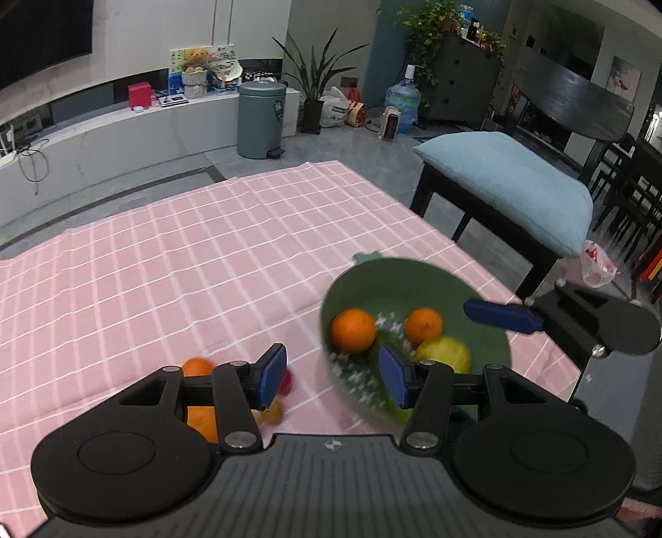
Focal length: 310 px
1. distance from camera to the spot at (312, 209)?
Approximately 51.5 cm.
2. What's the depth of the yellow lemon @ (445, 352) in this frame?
The depth is 26.1 cm.
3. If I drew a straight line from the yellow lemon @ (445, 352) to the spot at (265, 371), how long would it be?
Roughly 20.5 cm in a straight line.
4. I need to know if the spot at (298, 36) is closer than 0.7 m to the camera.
no
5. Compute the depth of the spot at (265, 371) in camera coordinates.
Roughly 10.4 cm from the viewpoint.
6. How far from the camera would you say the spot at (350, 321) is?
I'd say 28.7 cm.
